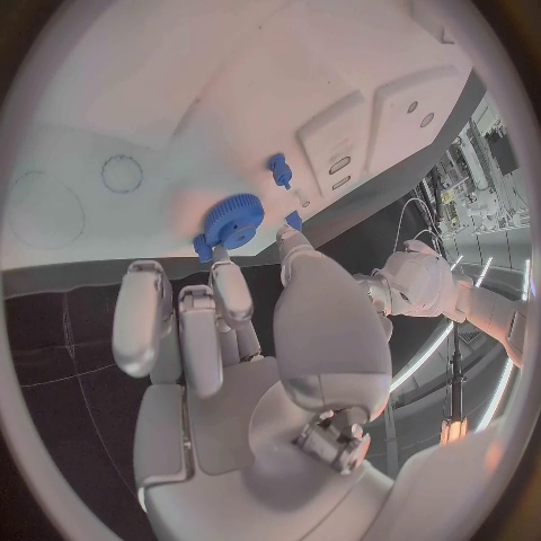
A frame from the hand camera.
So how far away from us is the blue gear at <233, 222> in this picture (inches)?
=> 5.1 inches
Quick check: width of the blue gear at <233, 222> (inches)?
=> 2.2 inches
